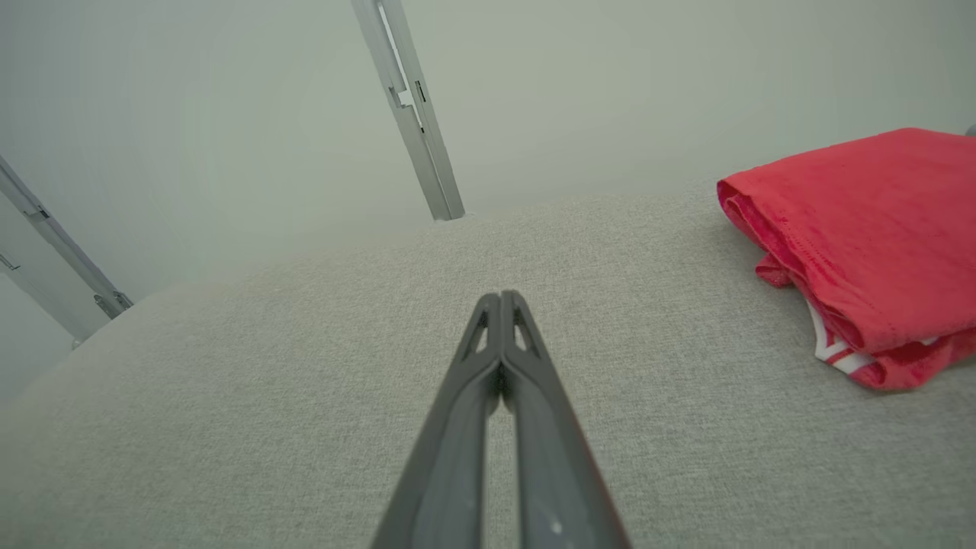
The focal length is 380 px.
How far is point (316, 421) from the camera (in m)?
0.241
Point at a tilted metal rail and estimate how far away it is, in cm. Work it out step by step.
Position in the image: (411, 115)
Endpoints: (392, 113), (431, 100)
Span in pixels = √((431 − 392)² + (113 − 100)²) = 41 px
Real span ≈ 7.6 cm
Depth = focal length × real span / span in pixels = 380 × 7.6 / 41 = 70.4 cm
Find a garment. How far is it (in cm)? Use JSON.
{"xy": [870, 244], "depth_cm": 19.3}
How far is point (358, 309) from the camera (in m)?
0.331
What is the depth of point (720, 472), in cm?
16.3
